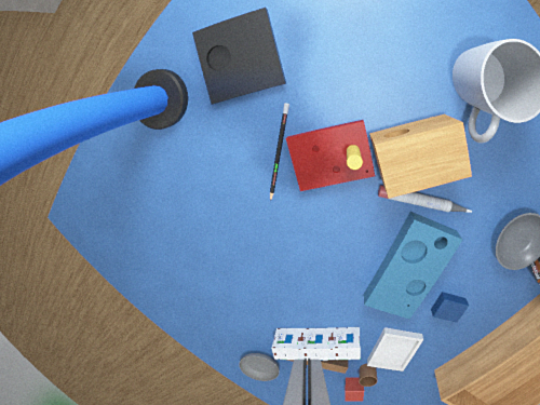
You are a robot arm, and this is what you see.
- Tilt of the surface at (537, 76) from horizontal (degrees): 89 degrees
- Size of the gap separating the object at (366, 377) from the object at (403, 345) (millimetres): 8 mm
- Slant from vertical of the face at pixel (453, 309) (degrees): 90 degrees
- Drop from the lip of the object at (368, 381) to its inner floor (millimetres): 33 mm
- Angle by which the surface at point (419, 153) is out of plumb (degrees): 90 degrees
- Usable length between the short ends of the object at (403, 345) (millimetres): 86 mm
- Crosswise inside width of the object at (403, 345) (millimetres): 66 mm
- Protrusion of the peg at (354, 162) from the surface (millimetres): 54 mm
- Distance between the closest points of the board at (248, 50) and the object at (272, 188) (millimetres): 25 mm
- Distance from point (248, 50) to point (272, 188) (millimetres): 197 mm
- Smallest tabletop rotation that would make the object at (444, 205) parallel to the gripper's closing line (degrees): 10 degrees
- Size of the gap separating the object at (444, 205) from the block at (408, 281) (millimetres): 15 mm
